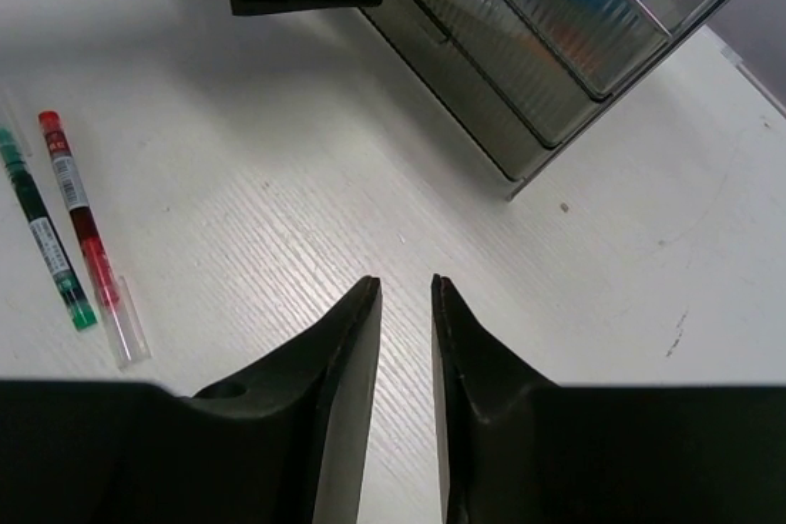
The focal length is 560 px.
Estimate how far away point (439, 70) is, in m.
0.350
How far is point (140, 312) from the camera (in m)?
0.279
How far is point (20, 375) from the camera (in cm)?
25.7
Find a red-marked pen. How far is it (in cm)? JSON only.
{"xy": [120, 319], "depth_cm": 27.3}
